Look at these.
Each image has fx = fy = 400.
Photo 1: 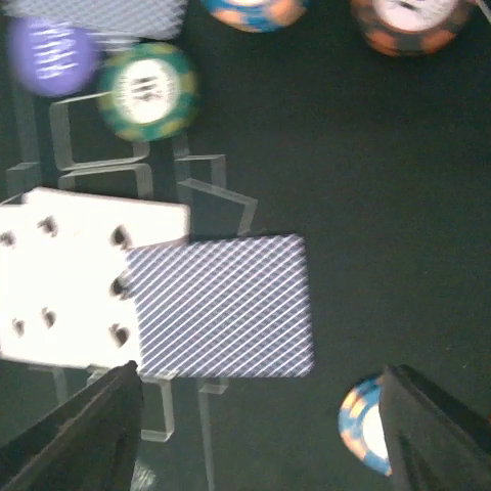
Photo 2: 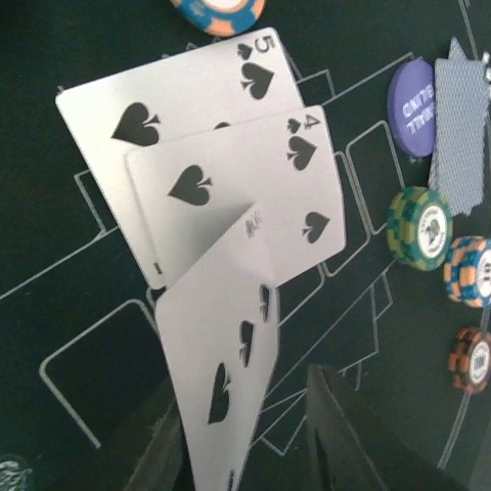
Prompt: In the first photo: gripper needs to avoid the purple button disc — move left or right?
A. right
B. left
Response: A

